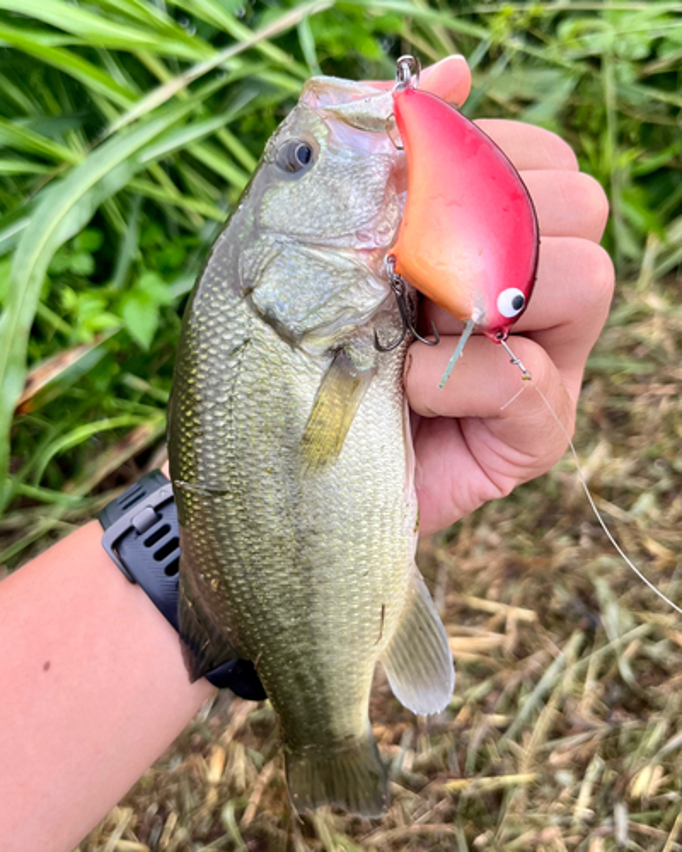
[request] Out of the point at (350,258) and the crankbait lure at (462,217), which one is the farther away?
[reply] the point at (350,258)
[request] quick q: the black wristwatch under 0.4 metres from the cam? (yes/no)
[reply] yes
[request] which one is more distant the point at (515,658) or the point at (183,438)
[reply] the point at (515,658)
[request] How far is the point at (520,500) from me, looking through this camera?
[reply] 0.286 metres
